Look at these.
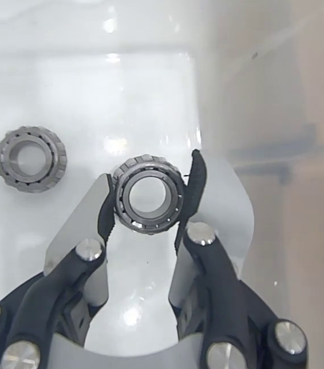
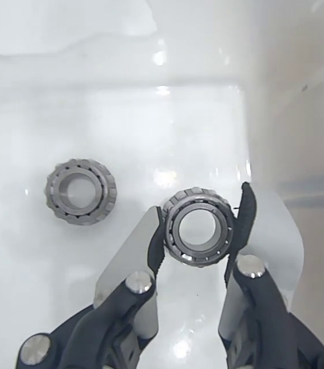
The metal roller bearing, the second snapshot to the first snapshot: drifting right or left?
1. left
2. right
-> 1
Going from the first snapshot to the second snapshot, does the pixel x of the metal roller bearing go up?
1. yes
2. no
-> 1
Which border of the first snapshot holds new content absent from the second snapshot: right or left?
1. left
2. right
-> 2
